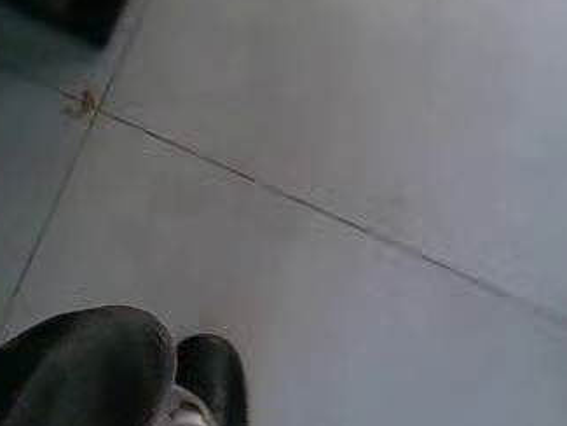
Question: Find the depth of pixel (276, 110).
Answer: Pixel (276, 110) sits about 62.9 centimeters away.

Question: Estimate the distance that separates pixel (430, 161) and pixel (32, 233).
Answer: roughly 35.2 centimeters

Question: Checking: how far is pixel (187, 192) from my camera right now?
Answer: The camera is 62.2 centimeters from pixel (187, 192).

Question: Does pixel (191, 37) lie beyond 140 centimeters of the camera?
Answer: No

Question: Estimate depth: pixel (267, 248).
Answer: It's roughly 61.9 centimeters from the lens.

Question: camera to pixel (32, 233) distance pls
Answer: That's 61.9 centimeters.

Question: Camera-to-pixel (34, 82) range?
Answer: Pixel (34, 82) sits about 62.6 centimeters away.

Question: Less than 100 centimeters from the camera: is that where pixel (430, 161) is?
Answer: Yes

